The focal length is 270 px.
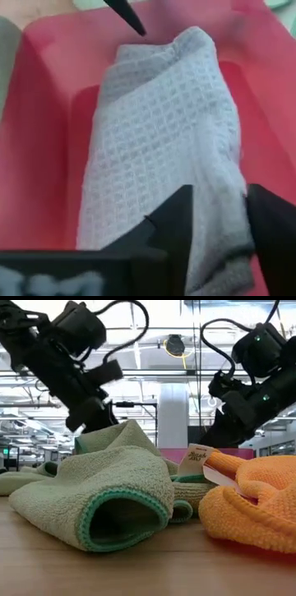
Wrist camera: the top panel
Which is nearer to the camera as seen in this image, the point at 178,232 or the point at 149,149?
the point at 178,232

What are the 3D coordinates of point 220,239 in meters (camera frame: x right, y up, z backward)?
(0.027, -0.034, -0.095)

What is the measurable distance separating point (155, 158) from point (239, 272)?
83 mm

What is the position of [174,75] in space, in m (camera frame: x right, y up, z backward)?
(0.019, 0.050, -0.181)

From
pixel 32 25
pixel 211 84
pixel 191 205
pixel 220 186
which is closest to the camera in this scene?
pixel 191 205

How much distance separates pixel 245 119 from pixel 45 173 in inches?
6.22

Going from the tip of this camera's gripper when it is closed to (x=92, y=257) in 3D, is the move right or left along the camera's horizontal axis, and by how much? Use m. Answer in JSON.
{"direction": "left", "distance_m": 0.036}

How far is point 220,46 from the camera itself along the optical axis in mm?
252

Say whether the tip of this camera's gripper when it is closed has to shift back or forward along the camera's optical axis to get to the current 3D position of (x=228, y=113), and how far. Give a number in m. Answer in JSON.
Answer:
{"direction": "forward", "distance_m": 0.043}

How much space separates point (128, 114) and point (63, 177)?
0.072 m

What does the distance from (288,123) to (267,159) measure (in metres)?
0.032

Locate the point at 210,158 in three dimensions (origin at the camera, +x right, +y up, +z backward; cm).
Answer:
(3.0, -0.5, -12.4)

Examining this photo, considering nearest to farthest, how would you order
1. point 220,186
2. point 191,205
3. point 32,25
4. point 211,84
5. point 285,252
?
point 285,252, point 191,205, point 220,186, point 211,84, point 32,25

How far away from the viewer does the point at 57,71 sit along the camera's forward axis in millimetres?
247

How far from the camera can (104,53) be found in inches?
9.75

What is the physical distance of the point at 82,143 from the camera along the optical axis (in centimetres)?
23.2

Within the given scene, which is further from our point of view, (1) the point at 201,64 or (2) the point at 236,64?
(2) the point at 236,64

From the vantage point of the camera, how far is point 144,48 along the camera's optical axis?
8.42 inches

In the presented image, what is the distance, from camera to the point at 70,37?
0.764 feet

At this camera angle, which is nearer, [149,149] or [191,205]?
[191,205]

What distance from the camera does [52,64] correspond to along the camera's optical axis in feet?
0.792

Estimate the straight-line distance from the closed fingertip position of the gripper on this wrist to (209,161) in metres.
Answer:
0.022

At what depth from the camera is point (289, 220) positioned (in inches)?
2.62

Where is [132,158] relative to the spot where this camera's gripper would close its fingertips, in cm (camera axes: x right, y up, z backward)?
(-3.8, 1.2, -6.2)

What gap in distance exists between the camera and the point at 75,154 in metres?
0.226

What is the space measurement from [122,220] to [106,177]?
3.2 cm

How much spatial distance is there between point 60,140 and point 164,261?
0.625ft
